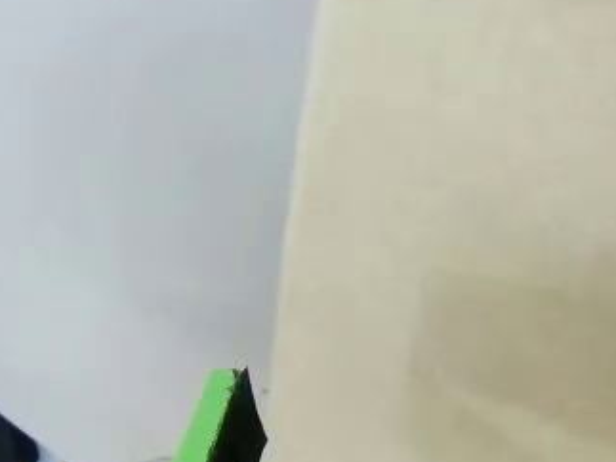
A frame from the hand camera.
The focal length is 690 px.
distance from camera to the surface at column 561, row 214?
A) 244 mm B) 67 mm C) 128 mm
C
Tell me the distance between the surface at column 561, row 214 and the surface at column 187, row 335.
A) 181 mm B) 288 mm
B
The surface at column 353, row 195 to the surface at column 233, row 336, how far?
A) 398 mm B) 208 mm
B
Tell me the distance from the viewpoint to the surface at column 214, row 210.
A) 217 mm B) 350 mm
B
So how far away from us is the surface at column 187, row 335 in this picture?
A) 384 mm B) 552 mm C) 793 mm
A
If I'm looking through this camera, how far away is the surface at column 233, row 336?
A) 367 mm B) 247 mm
A
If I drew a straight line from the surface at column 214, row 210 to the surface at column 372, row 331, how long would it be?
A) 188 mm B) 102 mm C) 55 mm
A
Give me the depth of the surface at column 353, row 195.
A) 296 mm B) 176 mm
B
